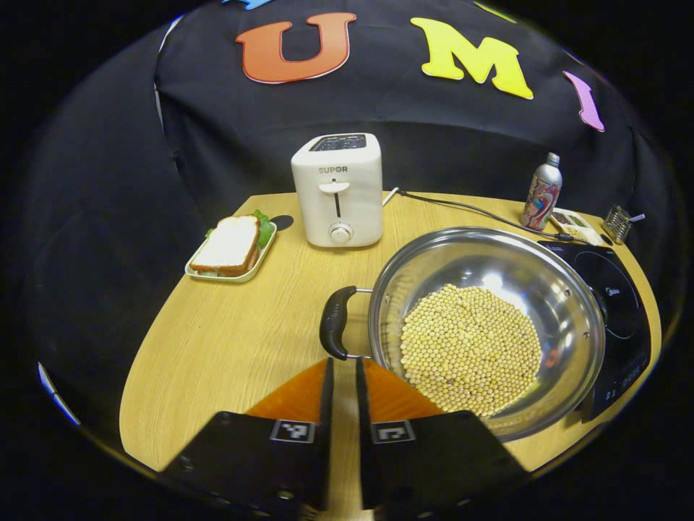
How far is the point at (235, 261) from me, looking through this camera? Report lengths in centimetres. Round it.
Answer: Roughly 29 cm from the viewpoint.
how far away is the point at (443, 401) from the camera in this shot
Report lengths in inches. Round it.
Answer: Roughly 6 in from the viewpoint.
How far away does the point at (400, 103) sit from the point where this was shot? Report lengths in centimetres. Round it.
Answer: About 42 cm from the camera.
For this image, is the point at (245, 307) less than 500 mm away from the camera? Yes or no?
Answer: yes
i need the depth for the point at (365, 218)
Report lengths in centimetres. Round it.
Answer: 31 cm from the camera.
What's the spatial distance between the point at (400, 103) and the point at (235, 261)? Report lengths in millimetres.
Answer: They're about 524 mm apart.
